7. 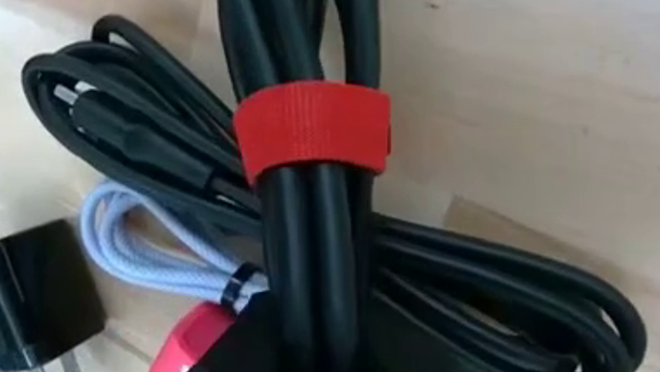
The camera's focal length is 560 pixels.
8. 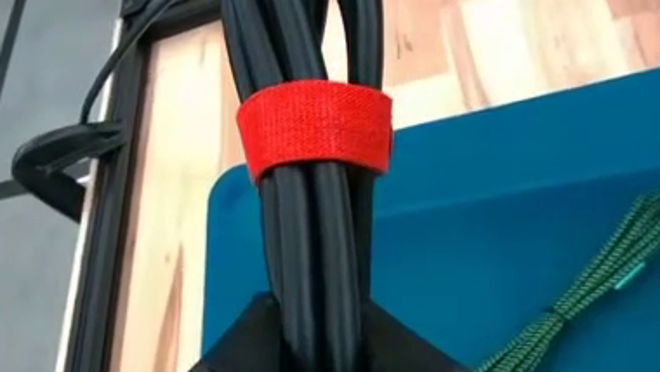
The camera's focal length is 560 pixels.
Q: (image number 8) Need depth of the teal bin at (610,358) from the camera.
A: Approximately 25.4 centimetres
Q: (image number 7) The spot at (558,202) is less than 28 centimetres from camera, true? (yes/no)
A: Yes
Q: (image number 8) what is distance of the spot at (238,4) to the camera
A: Approximately 9.3 centimetres
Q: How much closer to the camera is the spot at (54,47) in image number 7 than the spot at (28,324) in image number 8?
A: 128.6 centimetres
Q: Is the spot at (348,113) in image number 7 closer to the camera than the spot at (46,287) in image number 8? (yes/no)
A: Yes
